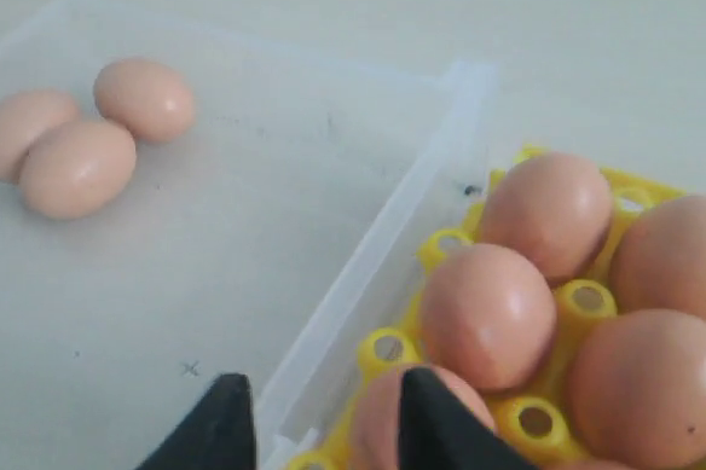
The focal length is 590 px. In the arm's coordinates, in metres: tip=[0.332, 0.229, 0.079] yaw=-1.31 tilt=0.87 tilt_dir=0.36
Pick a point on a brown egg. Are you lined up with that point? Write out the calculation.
Brown egg: at (486, 301)
Spot straight below the gripper: (339, 463)
Gap right in the image ≈ 0.045 m
Gap up in the image ≈ 0.043 m
Image right, in the arm's axes = (cos(yaw), sin(yaw)) = (cos(-1.31), sin(-1.31)) = (0.258, -0.966)
Image up, in the arm's axes = (-sin(yaw), cos(yaw)) = (0.966, 0.258)
Move = gap right * image right + gap up * image up = 0.045 * (0.258, -0.966) + 0.043 * (0.966, 0.258) = (0.053, -0.032) m
New position = tip + move = (0.332, 0.229) + (0.053, -0.032) = (0.385, 0.197) m
Distance to move = sqrt(0.053^2 + (-0.032)^2) = 0.062 m
Lined up (within 0.02 m)? 0.062 >= 0.02, so no
